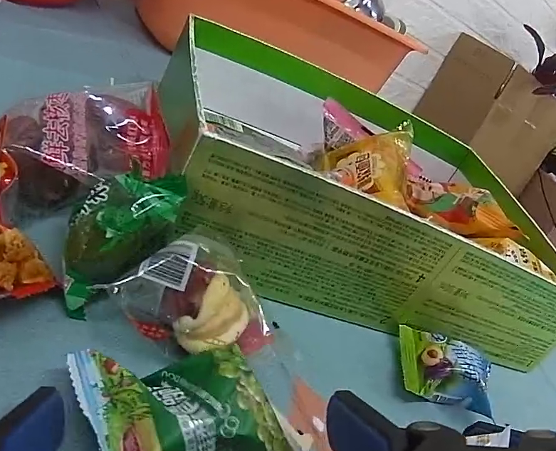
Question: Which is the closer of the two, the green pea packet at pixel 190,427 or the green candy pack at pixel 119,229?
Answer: the green pea packet

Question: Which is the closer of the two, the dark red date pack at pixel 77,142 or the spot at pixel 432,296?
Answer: the dark red date pack at pixel 77,142

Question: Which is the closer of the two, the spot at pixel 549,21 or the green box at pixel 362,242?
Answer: the green box at pixel 362,242

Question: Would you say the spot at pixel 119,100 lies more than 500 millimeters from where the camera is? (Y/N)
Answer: N

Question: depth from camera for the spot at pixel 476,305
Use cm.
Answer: 27.5 centimeters

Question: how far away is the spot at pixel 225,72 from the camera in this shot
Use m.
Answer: 0.385 meters

